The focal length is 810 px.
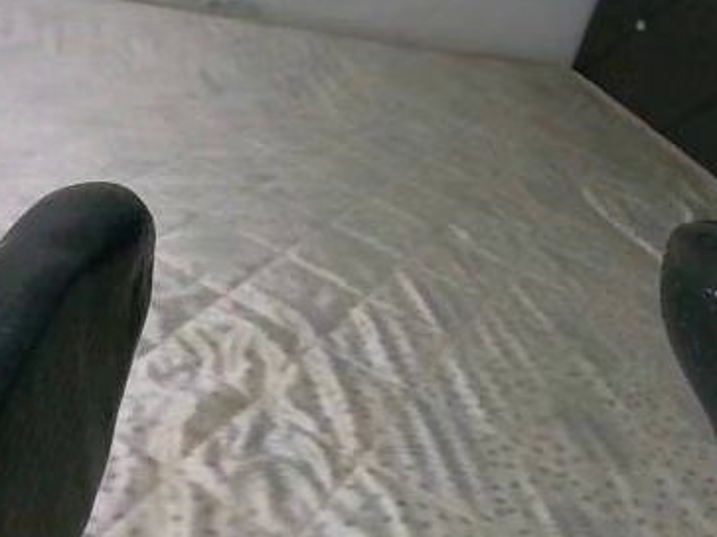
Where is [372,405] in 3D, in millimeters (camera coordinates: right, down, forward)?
(11, 108, 653)

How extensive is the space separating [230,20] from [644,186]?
73.4 centimetres

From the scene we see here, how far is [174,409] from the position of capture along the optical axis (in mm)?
595

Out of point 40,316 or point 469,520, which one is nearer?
point 40,316

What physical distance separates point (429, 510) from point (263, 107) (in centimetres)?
65.6

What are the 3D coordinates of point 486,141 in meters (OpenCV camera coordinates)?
(0.194, -0.193, 1.200)

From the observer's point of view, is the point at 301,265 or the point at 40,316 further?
the point at 301,265

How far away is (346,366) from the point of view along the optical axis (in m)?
0.69

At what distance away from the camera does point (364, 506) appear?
1.868 feet

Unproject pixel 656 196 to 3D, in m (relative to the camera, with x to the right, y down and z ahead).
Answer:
(0.452, -0.110, 1.208)

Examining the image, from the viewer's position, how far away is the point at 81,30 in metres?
1.13

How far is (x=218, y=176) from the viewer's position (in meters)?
0.89

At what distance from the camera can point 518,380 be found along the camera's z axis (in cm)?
73.2

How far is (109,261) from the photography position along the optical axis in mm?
85

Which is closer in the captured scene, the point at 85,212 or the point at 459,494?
the point at 85,212

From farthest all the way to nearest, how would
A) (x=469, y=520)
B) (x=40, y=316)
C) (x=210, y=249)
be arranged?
1. (x=210, y=249)
2. (x=469, y=520)
3. (x=40, y=316)

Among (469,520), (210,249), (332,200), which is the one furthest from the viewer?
(332,200)

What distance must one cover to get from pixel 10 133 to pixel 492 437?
586mm

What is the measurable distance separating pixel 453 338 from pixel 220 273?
22.4 cm

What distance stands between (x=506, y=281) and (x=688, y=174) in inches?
23.97

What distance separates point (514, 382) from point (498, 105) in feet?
2.38

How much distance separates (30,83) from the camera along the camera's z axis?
94.7 centimetres

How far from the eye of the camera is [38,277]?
0.248 feet
